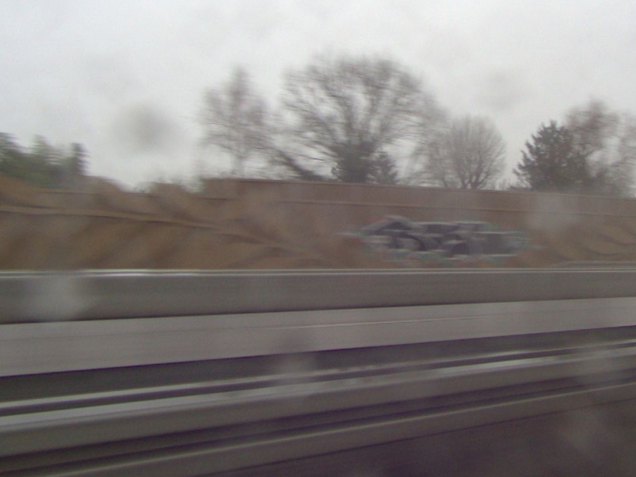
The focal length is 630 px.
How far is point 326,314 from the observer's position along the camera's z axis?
3.17 m

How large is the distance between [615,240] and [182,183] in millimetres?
21568

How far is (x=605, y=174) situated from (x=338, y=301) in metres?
53.5

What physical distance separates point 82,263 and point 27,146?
115ft

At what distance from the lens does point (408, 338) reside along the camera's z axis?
4.03 m

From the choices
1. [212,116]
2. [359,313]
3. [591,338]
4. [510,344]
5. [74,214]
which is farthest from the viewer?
[212,116]

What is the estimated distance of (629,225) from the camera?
31376 millimetres

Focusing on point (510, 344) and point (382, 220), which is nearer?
point (510, 344)

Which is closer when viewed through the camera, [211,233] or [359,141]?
[211,233]

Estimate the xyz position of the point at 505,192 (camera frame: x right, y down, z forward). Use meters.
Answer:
(13.06, -3.06, 42.82)

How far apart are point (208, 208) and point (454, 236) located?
11009 millimetres

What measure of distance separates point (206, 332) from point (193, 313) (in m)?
0.19

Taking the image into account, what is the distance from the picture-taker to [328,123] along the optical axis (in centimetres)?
4384

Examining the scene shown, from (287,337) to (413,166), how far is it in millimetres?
39854

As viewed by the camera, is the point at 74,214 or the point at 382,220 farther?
the point at 382,220

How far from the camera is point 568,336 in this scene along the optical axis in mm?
4318

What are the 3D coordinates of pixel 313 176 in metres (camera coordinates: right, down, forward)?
(-0.22, -3.83, 40.79)

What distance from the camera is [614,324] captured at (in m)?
5.20

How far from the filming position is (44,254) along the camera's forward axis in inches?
894

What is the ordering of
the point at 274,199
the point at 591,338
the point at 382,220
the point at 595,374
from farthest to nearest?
1. the point at 382,220
2. the point at 274,199
3. the point at 591,338
4. the point at 595,374

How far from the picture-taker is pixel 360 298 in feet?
10.7

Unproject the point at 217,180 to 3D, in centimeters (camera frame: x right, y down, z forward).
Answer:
(-636, -355, 4048)

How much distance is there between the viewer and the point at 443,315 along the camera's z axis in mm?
3577
